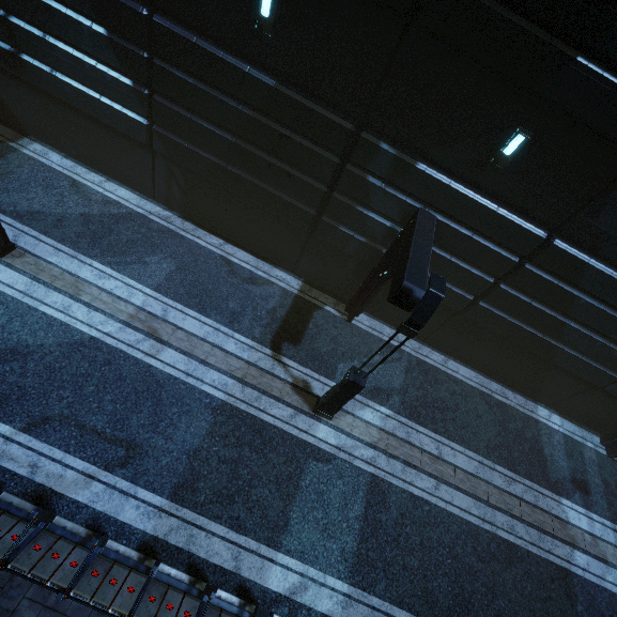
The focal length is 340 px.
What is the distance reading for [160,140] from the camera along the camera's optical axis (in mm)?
11208

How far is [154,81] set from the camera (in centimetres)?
998

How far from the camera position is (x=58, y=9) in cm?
946

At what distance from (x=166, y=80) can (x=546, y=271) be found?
12.3 metres

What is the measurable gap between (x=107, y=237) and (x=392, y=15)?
33.7 feet

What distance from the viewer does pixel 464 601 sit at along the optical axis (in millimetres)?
8813

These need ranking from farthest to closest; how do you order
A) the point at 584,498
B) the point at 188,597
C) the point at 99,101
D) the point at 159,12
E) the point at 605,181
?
1. the point at 584,498
2. the point at 99,101
3. the point at 159,12
4. the point at 605,181
5. the point at 188,597

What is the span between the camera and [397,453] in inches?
419

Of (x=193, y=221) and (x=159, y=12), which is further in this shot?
(x=193, y=221)

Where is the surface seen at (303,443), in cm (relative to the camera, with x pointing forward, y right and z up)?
(981, -16, -395)

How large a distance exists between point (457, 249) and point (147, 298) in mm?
9756

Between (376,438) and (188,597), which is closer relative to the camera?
(188,597)

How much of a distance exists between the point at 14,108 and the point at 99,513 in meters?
14.1

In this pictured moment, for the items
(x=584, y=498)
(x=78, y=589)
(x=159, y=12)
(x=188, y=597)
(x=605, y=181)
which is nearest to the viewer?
(x=78, y=589)

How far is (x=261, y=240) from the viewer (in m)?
13.0

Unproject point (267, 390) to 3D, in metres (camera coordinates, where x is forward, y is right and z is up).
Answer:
(10.37, -1.25, -2.54)

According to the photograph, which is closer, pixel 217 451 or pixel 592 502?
pixel 217 451

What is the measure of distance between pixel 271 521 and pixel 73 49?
14239 millimetres

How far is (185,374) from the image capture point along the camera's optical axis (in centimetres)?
979

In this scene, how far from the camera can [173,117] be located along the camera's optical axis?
414 inches

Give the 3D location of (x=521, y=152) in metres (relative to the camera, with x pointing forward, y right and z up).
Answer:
(8.55, 5.17, 3.77)

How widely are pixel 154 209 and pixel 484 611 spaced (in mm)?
16447

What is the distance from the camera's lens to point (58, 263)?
1048 cm
